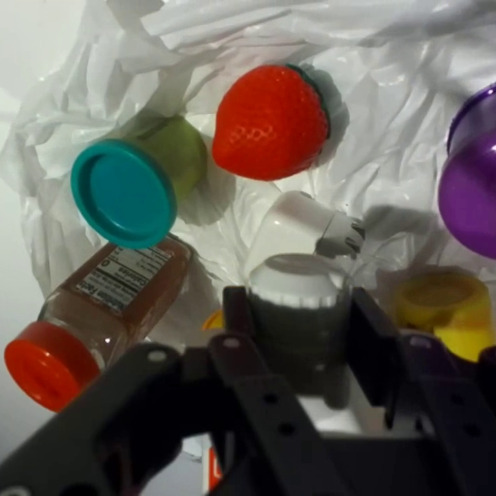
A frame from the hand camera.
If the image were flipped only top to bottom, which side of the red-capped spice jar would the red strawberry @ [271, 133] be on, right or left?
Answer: right
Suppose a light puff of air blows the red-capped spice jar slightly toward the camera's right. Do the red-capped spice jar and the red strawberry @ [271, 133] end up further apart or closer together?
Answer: closer together
